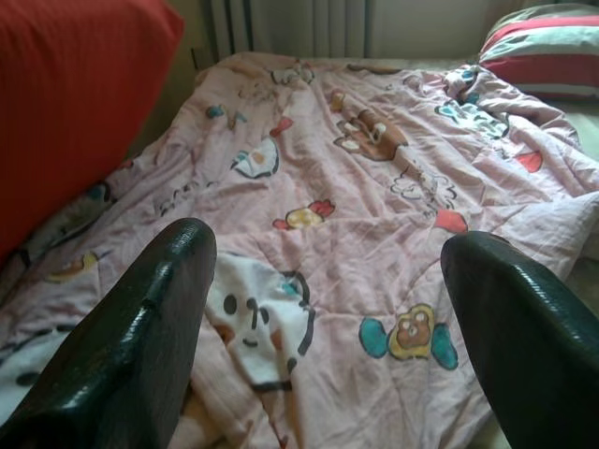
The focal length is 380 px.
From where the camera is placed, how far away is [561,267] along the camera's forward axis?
473 millimetres

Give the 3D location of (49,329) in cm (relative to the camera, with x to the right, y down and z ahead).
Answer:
(-31.8, 13.1, 47.2)

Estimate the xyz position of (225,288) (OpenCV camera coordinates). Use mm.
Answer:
(-94, 77, 463)

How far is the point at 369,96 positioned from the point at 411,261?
2.237 feet

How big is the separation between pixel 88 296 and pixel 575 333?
0.569 m

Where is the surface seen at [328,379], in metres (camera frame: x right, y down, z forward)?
(0.030, 0.164, 0.401)

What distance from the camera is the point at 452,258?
9.8cm

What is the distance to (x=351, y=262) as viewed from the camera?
1.726ft

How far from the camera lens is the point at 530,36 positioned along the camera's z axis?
0.987m

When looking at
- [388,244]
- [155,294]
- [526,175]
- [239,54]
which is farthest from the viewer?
[239,54]

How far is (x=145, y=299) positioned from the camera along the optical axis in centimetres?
6.4

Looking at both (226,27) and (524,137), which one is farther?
(226,27)

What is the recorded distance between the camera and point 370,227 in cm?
57.1

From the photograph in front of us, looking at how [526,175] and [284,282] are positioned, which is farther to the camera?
[526,175]

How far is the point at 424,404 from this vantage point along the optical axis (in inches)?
14.42

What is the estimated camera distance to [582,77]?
959mm

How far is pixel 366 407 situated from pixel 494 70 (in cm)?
102.4

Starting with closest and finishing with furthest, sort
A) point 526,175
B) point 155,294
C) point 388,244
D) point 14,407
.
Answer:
point 155,294 → point 14,407 → point 388,244 → point 526,175

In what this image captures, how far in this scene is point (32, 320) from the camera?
49.0cm

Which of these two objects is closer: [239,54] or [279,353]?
[279,353]

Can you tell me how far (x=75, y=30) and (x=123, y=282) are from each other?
1.566 ft

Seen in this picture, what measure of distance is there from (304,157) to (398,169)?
19.5 cm

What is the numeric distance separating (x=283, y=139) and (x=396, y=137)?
0.250 meters
